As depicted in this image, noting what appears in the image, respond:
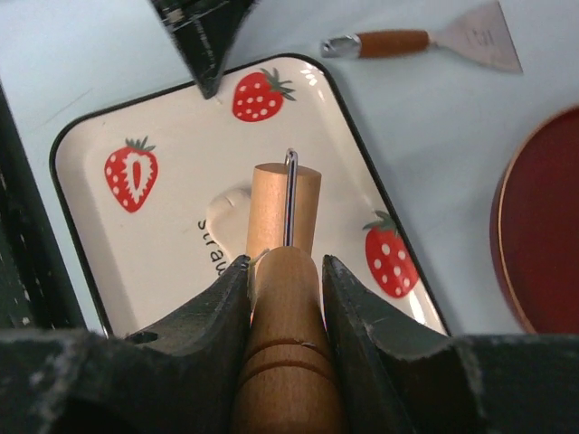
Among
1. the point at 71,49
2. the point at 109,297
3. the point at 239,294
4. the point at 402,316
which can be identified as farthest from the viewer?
the point at 71,49

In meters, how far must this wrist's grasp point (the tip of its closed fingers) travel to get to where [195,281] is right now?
0.208

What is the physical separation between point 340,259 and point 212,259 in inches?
4.54

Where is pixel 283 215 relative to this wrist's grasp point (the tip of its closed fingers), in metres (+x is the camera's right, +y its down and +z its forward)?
(-0.003, -0.018, 0.065)

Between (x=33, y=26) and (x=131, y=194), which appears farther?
(x=33, y=26)

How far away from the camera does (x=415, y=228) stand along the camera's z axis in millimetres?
371

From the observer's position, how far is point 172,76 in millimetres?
374

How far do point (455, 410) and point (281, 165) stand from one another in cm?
19.6

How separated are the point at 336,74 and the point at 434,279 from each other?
0.224 m

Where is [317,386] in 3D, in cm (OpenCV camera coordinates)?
(0.6, 3.8, 8.6)

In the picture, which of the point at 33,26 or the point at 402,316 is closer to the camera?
the point at 402,316

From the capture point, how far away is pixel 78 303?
0.336m

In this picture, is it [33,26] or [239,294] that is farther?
[33,26]

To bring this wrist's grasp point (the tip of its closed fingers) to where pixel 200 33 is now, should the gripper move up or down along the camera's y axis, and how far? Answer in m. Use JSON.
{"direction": "up", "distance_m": 0.163}

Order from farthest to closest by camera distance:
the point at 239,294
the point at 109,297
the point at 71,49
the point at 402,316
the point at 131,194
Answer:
the point at 71,49
the point at 131,194
the point at 109,297
the point at 239,294
the point at 402,316

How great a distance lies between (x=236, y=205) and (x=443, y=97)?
244 mm

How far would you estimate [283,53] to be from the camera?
374 millimetres

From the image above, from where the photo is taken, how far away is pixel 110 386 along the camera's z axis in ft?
0.138

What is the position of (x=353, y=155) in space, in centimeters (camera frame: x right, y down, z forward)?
(6.1, -5.8, 37.2)

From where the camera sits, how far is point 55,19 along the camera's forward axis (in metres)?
0.372

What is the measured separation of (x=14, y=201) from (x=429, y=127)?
0.399m

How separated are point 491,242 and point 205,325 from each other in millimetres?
357

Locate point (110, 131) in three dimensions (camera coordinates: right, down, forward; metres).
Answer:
(-0.161, -0.077, 0.350)

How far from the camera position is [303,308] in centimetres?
11.4

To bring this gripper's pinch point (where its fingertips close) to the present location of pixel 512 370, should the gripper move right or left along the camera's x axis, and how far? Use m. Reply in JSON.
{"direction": "right", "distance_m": 0.020}

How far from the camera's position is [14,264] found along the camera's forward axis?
0.323 meters

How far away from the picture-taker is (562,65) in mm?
427
